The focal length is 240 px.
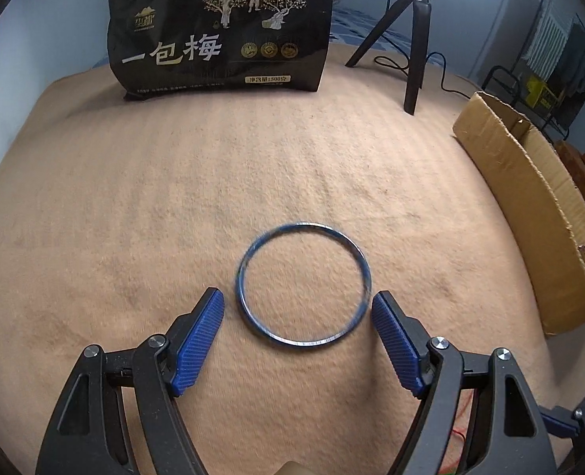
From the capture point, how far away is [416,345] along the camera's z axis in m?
0.070

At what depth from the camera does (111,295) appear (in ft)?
0.350

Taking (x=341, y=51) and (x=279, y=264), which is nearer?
(x=279, y=264)

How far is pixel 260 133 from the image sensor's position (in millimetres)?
180

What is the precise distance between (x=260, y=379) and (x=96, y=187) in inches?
6.86

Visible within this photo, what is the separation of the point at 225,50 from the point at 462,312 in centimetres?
29.2

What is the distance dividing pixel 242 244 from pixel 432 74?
50.7 cm

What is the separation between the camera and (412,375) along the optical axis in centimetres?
6.2

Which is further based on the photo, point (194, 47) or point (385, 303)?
point (194, 47)

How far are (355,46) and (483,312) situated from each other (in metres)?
0.487

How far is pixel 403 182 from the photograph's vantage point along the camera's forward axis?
0.170 m

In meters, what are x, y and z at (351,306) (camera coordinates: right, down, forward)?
(0.030, 0.036, 0.120)

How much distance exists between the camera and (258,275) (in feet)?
0.408

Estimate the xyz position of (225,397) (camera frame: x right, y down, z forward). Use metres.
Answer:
(-0.031, 0.075, 0.093)

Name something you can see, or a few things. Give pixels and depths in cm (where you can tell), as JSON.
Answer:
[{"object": "thin blue bangle", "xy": [251, 316]}, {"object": "tan blanket", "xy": [136, 217], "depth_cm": 13.2}, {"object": "black printed bag", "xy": [223, 39], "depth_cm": 17.0}, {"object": "ring-light tripod", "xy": [414, 51]}]

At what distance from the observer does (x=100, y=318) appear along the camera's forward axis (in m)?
0.099

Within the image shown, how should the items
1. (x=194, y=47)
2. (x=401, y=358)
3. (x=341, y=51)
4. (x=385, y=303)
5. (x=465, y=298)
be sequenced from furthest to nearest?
(x=341, y=51), (x=194, y=47), (x=465, y=298), (x=385, y=303), (x=401, y=358)

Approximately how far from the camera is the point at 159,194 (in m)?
0.142
